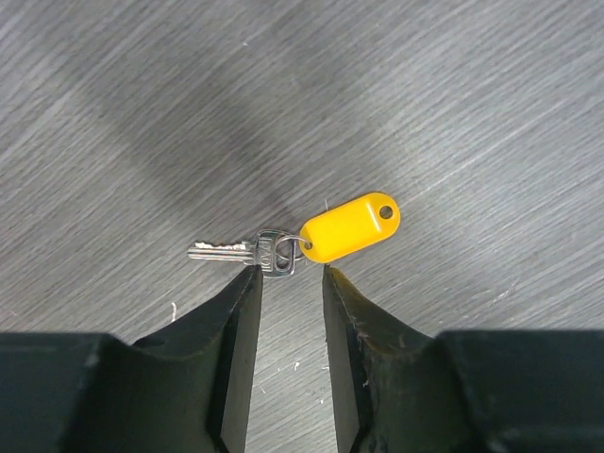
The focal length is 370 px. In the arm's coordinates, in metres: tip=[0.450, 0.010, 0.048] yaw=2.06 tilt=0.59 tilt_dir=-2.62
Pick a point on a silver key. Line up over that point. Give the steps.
Silver key: at (259, 250)
Going straight down, the gripper lands at: (294, 248)
Offset right in the image ≈ -0.017 m
Offset up in the image ≈ -0.001 m
Image right, in the arm's axes = (cos(yaw), sin(yaw)) = (cos(2.06), sin(2.06)) = (-0.470, 0.883)
Image up, in the arm's axes = (-sin(yaw), cos(yaw)) = (-0.883, -0.470)
Move = offset right × image right + offset up × image up = -0.017 × (-0.470, 0.883) + (-0.001) × (-0.883, -0.470) = (0.009, -0.015) m
Goal = tip + move = (0.450, 0.010) + (0.009, -0.015) = (0.459, -0.005) m
Length of the move = √(0.009² + (-0.015)²) = 0.017 m
Lined up before the move (within 0.02 m)? 0.017 < 0.02, so yes
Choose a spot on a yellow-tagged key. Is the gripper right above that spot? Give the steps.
Yellow-tagged key: at (368, 219)
Going straight down, the gripper lands at: (294, 248)
Offset right in the image ≈ 0.035 m
Offset up in the image ≈ 0.015 m
Image right, in the arm's axes = (cos(yaw), sin(yaw)) = (cos(2.06), sin(2.06)) = (-0.470, 0.883)
Image up, in the arm's axes = (-sin(yaw), cos(yaw)) = (-0.883, -0.470)
Move = offset right × image right + offset up × image up = 0.035 × (-0.470, 0.883) + 0.015 × (-0.883, -0.470) = (-0.030, 0.024) m
Goal = tip + move = (0.450, 0.010) + (-0.030, 0.024) = (0.420, 0.034) m
Length of the move = √((-0.030)² + 0.024²) = 0.038 m
Lined up (within 0.02 m)? 0.038 ≥ 0.02, so no
